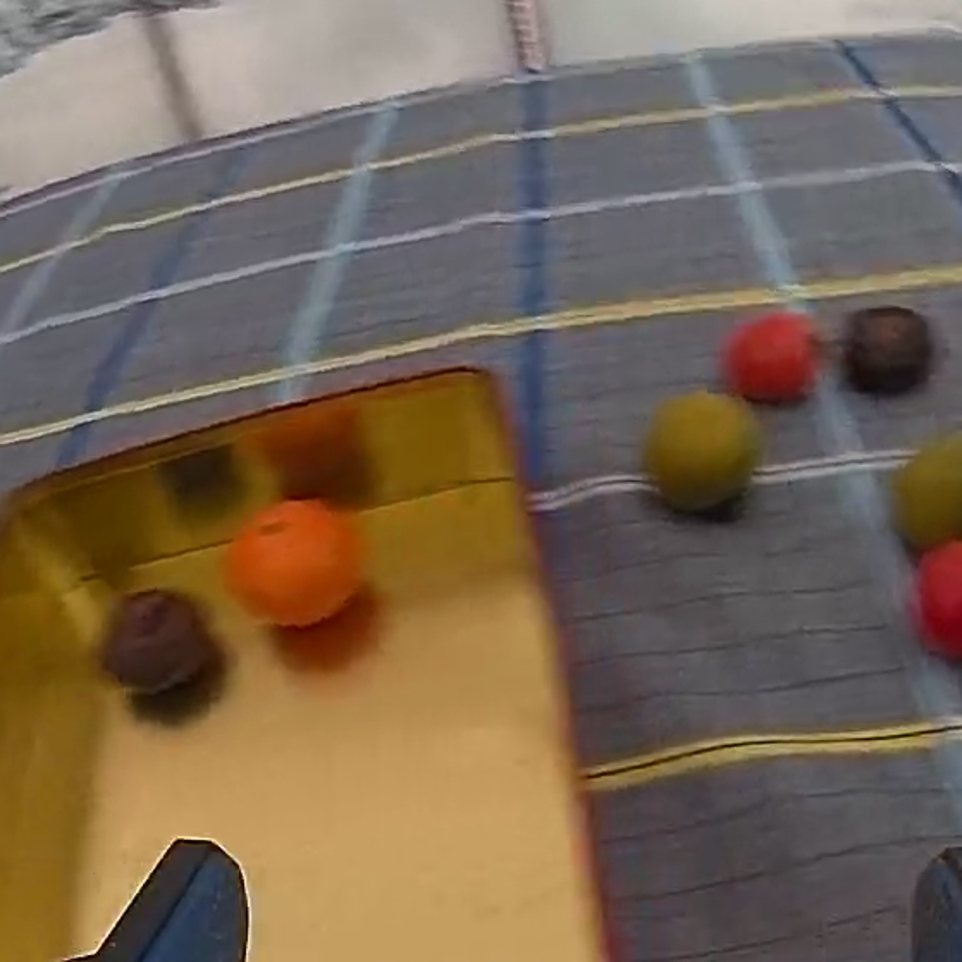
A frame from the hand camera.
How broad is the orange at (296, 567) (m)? approx. 0.042 metres
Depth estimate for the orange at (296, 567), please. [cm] approx. 30.7 centimetres
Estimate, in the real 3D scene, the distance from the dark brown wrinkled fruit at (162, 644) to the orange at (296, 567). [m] approx. 0.049 metres
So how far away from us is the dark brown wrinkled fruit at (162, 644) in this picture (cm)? approx. 30.5 centimetres
